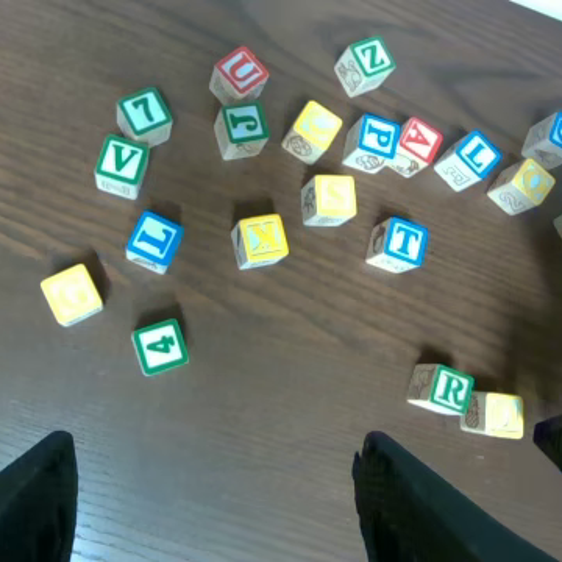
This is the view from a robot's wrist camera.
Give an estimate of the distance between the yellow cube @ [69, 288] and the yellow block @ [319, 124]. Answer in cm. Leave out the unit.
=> 21.4
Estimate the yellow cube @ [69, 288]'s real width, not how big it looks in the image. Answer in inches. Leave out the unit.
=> 1.1
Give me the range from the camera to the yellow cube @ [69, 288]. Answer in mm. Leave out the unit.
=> 324
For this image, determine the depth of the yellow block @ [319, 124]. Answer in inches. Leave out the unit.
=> 14.7
